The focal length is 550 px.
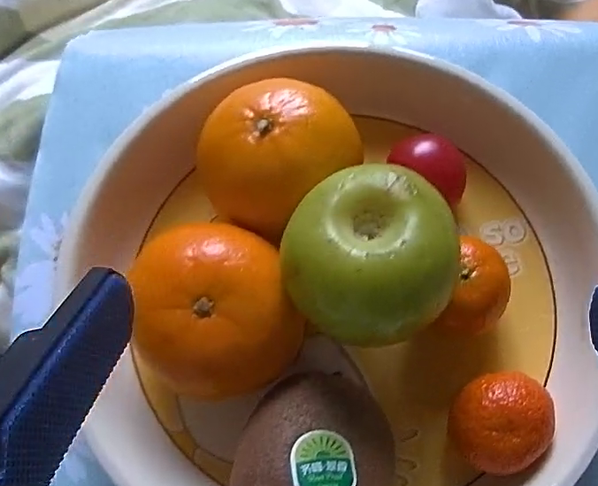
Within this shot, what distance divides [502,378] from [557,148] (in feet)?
0.295

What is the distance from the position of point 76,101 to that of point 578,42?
262mm

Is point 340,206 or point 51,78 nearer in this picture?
point 340,206

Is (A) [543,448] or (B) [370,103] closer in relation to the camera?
(A) [543,448]

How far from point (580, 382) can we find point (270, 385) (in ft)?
0.352

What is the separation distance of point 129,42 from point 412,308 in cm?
20.3

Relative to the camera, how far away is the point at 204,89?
202mm

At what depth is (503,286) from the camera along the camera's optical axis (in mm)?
175

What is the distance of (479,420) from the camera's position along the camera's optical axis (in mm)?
160

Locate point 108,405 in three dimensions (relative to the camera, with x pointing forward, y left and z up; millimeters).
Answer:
(172, 64, -57)

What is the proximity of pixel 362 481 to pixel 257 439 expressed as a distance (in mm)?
32

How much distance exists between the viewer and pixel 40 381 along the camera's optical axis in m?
0.083

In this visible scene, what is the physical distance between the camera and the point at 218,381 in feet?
0.525

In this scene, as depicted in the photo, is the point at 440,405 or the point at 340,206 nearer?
the point at 340,206

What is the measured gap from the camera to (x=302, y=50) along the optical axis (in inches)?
8.05

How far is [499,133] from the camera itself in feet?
0.667

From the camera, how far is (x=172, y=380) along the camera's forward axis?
6.38 inches

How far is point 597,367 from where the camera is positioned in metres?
0.167

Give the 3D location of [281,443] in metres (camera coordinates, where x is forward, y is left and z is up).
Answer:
(0.152, 0.006, -0.059)

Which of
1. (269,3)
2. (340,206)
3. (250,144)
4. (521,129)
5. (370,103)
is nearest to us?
(340,206)

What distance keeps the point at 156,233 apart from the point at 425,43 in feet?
0.514

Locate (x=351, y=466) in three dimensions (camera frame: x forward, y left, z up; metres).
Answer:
(0.149, -0.013, -0.066)

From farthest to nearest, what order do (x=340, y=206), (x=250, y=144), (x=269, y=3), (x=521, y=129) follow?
(x=269, y=3)
(x=521, y=129)
(x=250, y=144)
(x=340, y=206)
